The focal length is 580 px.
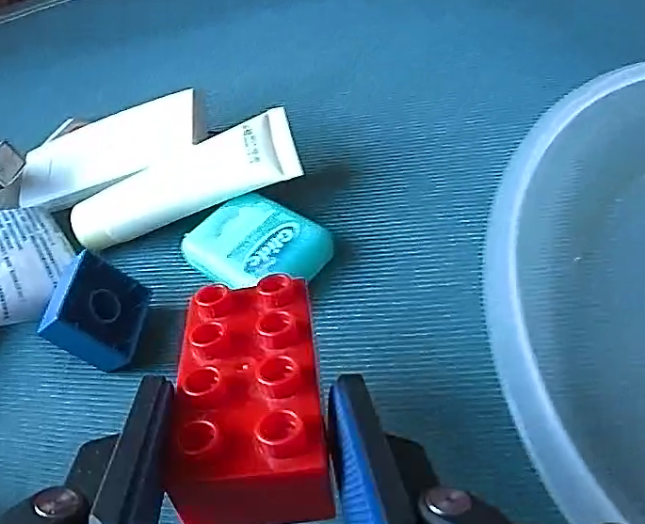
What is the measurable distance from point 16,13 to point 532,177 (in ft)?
1.746

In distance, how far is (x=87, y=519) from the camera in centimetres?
7.5

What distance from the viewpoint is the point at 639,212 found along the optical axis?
7.82 inches

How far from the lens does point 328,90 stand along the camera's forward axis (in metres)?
0.284

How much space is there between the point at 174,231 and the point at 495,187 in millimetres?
130

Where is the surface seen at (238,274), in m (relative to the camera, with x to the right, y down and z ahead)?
(-0.029, 0.004, 0.202)

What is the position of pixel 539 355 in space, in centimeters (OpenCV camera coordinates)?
(5.9, 2.5, 14.8)

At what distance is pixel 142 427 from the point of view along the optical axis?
0.099 metres

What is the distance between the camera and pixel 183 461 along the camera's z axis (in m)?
0.106

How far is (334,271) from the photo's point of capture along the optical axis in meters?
0.206

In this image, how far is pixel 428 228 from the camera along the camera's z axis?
21.2 centimetres

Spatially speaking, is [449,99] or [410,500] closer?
[410,500]

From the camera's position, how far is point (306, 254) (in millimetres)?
205

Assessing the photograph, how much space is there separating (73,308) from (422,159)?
0.149m

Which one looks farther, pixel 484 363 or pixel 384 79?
pixel 384 79

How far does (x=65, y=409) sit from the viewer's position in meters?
0.193

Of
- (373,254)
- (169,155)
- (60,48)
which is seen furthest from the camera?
(60,48)

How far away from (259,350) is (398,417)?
2.20 inches

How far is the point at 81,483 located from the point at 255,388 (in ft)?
0.146

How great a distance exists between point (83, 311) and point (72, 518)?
127 mm

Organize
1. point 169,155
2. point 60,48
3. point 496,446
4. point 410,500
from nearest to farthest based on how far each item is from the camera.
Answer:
point 410,500, point 496,446, point 169,155, point 60,48

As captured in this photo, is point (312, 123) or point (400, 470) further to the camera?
point (312, 123)

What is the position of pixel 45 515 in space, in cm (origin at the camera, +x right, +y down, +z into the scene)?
(-3.9, 3.7, 7.1)
